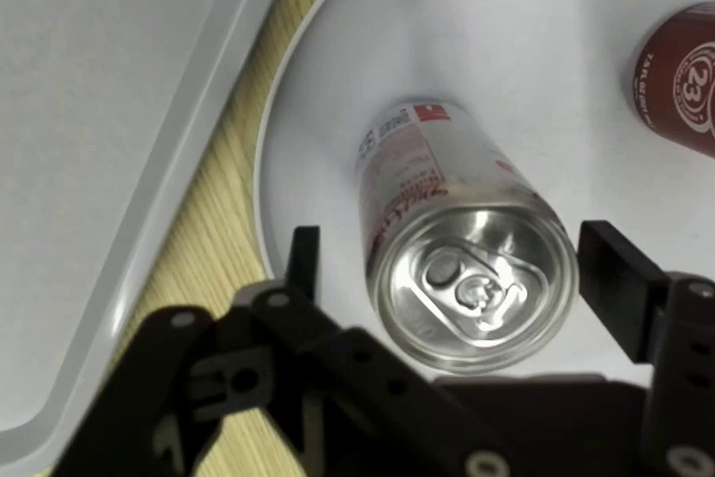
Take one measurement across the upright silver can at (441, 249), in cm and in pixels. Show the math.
True size ≈ 5.5 cm
Opposite edges: (374, 309), (523, 178)
Size in the image = √((523 − 374)² + (309 − 178)²) = 198 px
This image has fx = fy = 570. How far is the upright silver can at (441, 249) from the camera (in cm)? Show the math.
Distance from the camera = focal length × true size ÷ size in the image = 570 × 5.5 ÷ 198 = 15.8 cm
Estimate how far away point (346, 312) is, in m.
0.27
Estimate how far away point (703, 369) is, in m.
0.09
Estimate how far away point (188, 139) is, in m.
0.22
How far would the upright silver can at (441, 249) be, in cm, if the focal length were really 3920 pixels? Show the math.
Distance from the camera = focal length × true size ÷ size in the image = 3920 × 5.5 ÷ 198 = 108.9 cm
